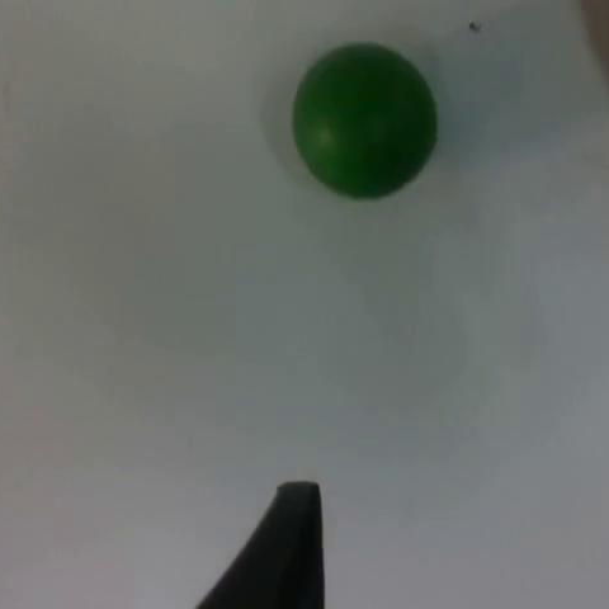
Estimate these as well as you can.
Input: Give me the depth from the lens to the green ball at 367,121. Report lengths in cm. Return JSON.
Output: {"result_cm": 21.3}
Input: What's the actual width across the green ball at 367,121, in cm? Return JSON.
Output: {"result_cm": 4.3}
